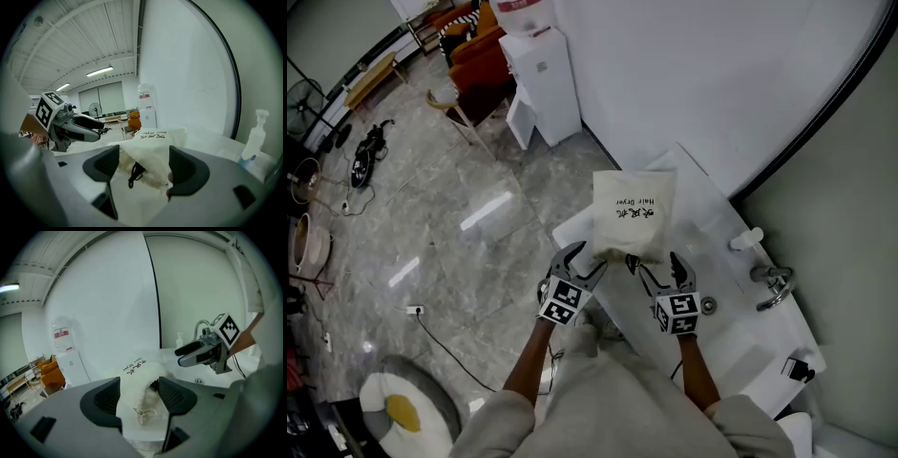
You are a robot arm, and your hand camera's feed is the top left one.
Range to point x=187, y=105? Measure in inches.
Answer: 16 in
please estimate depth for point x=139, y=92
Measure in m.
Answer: 1.26 m
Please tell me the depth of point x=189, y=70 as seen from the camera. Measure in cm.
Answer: 30 cm
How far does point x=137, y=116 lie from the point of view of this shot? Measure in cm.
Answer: 200 cm
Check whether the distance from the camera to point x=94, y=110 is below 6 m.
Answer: yep
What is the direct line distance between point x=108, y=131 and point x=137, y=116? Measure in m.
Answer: 1.77 m
